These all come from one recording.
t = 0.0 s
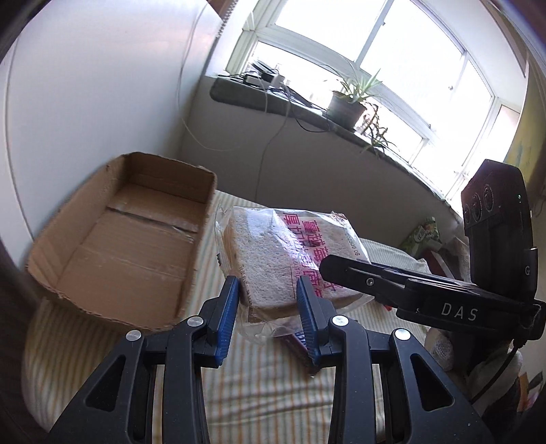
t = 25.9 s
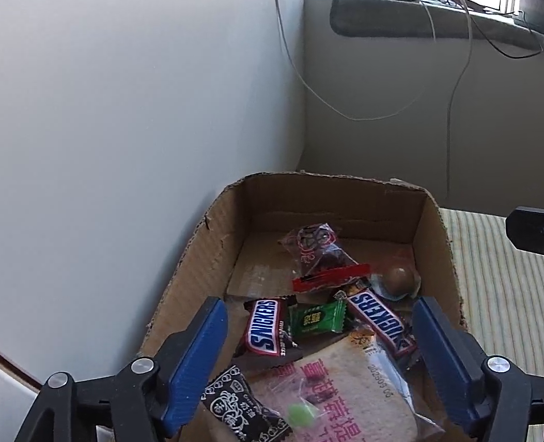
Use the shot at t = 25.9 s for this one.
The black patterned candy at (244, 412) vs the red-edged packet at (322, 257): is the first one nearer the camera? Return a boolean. true
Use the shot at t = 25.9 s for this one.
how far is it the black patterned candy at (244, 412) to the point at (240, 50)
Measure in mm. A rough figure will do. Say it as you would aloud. two hundred ninety-four millimetres
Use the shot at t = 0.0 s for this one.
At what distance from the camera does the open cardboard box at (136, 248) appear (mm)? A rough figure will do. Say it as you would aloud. two hundred twenty-four millimetres
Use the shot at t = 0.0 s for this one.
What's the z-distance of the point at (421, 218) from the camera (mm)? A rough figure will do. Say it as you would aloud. nine hundred fifteen millimetres
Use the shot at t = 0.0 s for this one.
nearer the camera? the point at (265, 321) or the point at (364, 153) the point at (265, 321)
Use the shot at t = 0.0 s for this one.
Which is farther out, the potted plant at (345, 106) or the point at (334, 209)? the point at (334, 209)
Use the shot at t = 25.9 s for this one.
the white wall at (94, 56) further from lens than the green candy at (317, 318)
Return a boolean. false
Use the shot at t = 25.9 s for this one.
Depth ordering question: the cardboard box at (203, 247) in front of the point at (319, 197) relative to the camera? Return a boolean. true
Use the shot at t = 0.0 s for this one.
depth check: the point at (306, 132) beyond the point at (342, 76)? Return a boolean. false
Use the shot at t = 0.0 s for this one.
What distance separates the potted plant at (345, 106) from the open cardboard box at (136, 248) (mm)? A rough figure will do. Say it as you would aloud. seven hundred thirty-six millimetres
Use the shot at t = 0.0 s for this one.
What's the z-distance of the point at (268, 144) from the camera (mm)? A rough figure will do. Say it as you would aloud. six hundred sixty-seven millimetres
